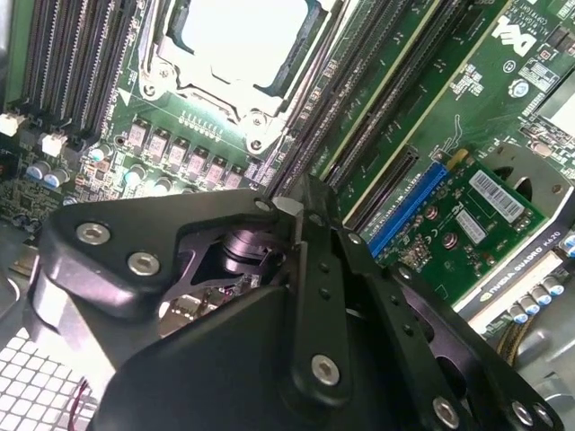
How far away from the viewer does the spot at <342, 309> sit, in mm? Roughly 84 mm.
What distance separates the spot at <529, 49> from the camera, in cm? Around 15.3 cm.
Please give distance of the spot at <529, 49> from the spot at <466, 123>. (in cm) I get 3.8 cm.
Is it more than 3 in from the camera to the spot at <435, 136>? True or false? true
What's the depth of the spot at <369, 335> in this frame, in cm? Roughly 8.9 cm.
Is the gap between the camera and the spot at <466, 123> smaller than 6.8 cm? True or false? false
